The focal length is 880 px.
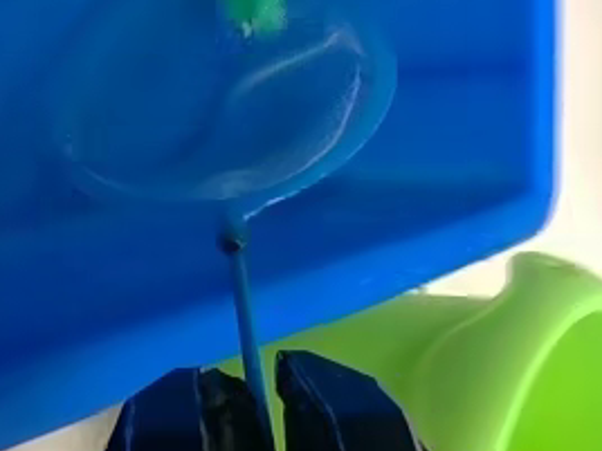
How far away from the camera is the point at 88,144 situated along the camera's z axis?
0.192 m

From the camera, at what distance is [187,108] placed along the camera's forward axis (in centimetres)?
20.8

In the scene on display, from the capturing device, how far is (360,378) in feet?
0.274

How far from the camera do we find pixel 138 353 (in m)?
0.124

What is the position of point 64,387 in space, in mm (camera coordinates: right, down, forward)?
(-33, 23, 119)

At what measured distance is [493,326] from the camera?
0.200 m

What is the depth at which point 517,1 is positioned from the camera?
222mm

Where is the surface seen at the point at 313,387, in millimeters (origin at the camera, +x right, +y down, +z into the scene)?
(1, 15, 79)

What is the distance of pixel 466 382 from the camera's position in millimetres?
189

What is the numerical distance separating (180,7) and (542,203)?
0.101 metres

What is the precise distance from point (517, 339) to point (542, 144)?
57 mm

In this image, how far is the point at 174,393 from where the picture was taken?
8.0 centimetres

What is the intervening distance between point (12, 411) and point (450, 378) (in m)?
0.105

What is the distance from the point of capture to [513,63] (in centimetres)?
22.5

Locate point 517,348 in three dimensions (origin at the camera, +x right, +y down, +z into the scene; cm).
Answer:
(4.6, 2.7, 19.5)
